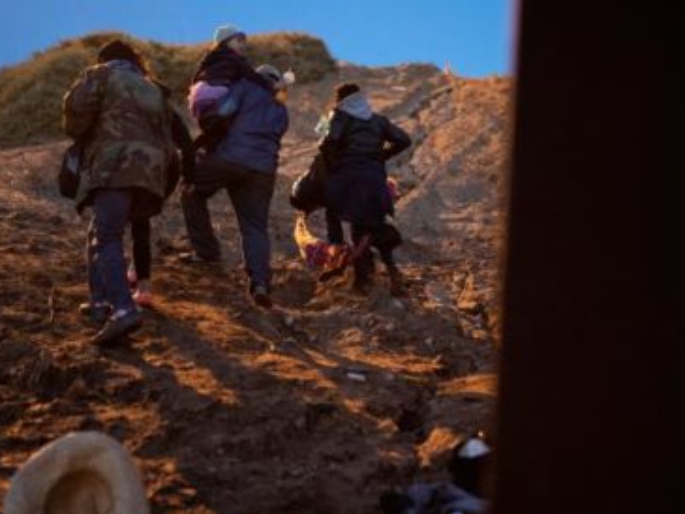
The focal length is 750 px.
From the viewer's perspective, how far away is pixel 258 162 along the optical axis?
5.52m

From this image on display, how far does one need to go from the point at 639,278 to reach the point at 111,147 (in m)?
4.08

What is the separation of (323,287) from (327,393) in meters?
2.52

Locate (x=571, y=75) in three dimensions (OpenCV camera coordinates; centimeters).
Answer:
(32, -26, 104)

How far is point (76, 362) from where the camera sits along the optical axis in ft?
14.5

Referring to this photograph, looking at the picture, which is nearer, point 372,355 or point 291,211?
point 372,355

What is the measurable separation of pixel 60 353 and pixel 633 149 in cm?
414

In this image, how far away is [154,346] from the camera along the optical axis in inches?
189

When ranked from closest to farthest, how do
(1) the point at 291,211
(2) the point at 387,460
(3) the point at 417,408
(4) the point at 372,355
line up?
(2) the point at 387,460
(3) the point at 417,408
(4) the point at 372,355
(1) the point at 291,211

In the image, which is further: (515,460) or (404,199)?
(404,199)

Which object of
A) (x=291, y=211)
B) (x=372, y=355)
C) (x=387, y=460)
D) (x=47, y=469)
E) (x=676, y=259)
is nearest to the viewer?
(x=676, y=259)

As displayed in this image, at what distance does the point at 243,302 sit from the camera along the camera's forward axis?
596cm

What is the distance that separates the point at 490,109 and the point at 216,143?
34.6ft

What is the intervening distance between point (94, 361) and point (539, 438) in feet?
12.6

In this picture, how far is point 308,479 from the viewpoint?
9.99ft

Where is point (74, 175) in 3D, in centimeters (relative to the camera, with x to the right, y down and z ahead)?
(-162, -49, 483)

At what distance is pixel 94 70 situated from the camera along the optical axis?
4.70 metres

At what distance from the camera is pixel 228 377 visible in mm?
4287

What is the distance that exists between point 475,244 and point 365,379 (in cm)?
504

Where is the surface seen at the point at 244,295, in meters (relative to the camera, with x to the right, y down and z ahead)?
(-0.77, 0.31, 6.16)

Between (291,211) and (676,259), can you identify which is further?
(291,211)

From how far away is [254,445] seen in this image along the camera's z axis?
3436 mm

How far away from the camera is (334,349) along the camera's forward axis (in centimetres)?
507
